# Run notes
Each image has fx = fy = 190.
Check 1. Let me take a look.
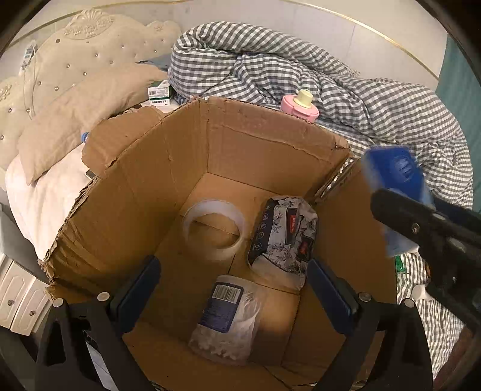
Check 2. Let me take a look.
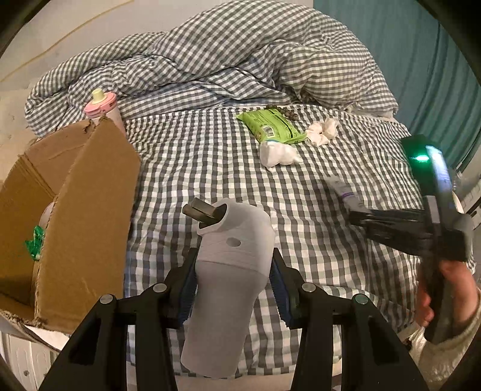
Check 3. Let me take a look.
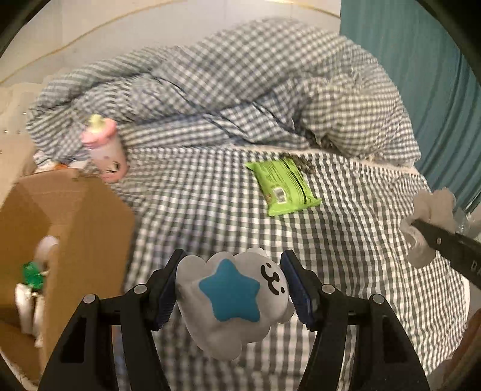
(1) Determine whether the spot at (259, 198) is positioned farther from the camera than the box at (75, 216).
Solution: Yes
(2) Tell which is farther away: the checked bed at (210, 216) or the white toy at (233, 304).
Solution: The checked bed
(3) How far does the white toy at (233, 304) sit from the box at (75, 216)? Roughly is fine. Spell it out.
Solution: Nineteen centimetres
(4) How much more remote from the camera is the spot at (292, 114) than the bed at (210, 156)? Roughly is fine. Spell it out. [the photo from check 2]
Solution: Nine centimetres
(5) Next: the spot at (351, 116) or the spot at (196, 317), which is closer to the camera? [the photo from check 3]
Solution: The spot at (196, 317)
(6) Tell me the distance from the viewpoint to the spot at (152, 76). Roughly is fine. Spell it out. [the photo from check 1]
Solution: Fifty-two centimetres
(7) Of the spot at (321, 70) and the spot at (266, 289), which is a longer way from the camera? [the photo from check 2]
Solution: The spot at (321, 70)
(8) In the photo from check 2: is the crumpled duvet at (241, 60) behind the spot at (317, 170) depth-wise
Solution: Yes
